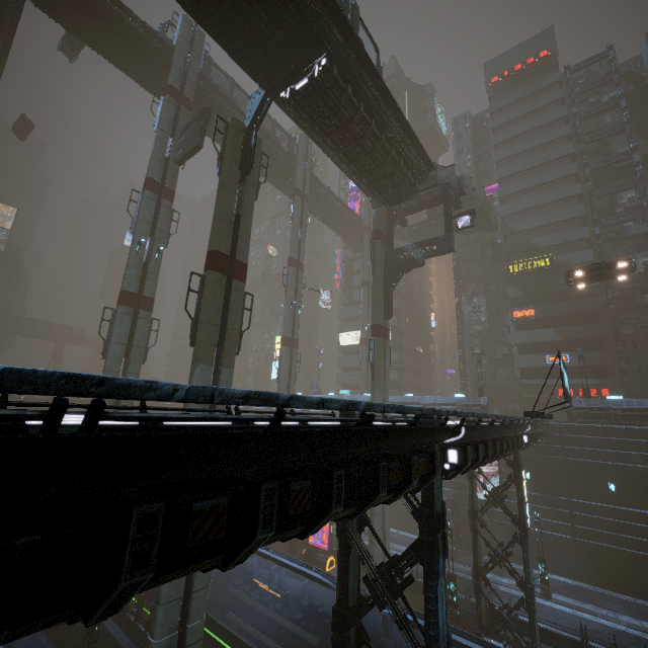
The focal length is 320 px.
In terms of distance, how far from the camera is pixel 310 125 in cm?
1884

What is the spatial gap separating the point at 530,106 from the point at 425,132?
72.4 feet

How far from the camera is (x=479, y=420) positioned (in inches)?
424

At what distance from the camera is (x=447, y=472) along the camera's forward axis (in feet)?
32.0

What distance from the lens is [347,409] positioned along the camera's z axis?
138 inches

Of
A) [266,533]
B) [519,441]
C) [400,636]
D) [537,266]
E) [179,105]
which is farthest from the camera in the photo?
[537,266]

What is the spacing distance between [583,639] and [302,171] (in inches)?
1776

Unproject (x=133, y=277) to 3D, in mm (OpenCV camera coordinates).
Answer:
(-13245, -3197, 22484)

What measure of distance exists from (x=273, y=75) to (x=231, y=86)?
71.0ft

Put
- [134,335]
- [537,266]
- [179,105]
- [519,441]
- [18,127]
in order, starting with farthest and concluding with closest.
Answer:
1. [18,127]
2. [537,266]
3. [179,105]
4. [134,335]
5. [519,441]

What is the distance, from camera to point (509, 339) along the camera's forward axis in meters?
43.4

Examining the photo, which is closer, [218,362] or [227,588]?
[218,362]

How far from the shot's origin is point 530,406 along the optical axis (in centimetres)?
4047

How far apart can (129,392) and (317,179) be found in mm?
46347

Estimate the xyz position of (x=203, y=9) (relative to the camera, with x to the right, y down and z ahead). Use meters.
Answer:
(-5.46, -14.19, 14.62)

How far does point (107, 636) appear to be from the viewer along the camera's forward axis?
17.0 meters

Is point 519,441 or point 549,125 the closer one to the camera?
point 519,441

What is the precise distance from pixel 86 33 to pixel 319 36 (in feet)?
81.6

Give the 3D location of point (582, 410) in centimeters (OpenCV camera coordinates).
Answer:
(2226, 745, 2788)

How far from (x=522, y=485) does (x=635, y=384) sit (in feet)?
90.8

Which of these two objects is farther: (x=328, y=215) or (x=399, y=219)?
(x=328, y=215)

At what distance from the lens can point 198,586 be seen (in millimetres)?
13094

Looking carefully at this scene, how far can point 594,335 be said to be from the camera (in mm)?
35688
